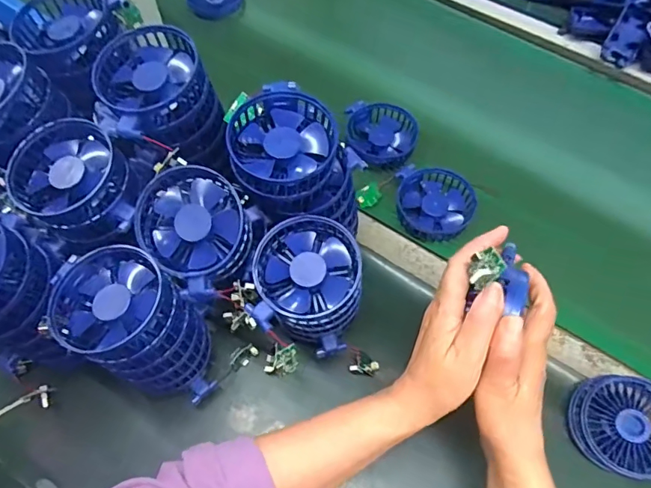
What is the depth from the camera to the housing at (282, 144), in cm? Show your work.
Edges: (225, 142), (339, 142)
Physical size across the view: about 9.7 cm
Apparent size = 339 - 225 = 114 px
Focal length: about 460 px
Distance from the camera = focal length * physical size / apparent size = 460 * 9.7 / 114 = 39.1 cm
